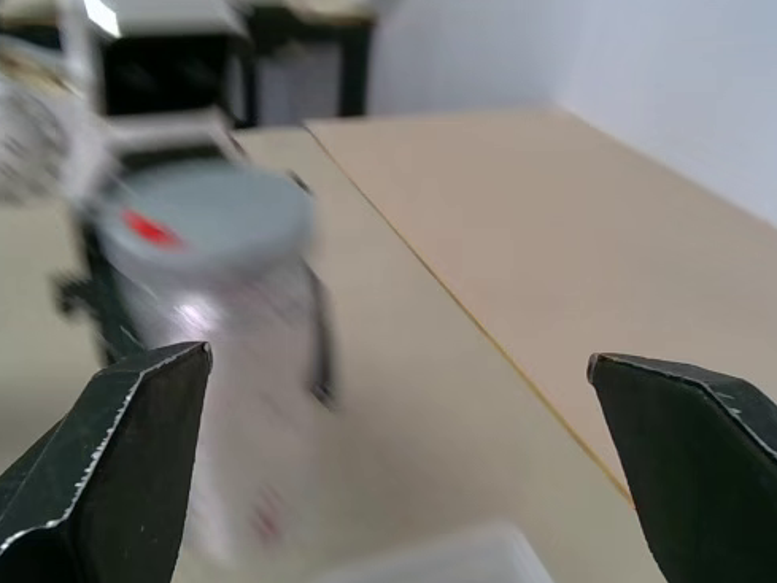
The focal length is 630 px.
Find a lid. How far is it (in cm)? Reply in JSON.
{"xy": [189, 221], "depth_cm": 15.0}
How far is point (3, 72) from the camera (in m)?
0.243
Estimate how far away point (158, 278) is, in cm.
14.1
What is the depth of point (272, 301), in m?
0.150
